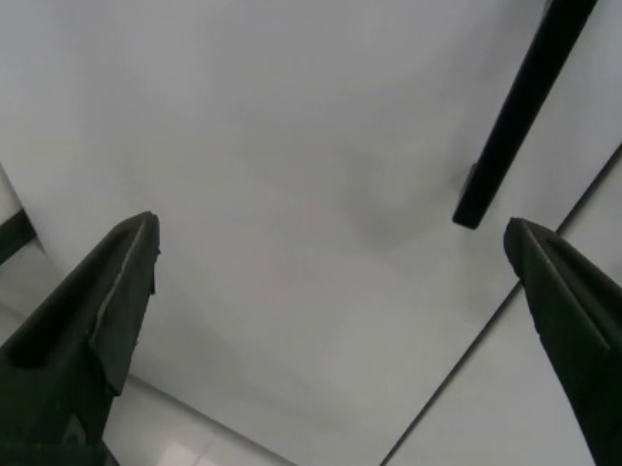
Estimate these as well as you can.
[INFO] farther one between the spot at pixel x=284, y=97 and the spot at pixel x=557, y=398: The spot at pixel x=557, y=398
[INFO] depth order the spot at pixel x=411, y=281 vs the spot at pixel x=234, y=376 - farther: The spot at pixel x=234, y=376
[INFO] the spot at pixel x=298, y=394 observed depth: 463 millimetres
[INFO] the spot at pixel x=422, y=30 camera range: 186 millimetres
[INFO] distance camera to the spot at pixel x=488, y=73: 186 millimetres
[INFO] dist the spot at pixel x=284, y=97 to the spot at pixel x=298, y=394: 322 millimetres
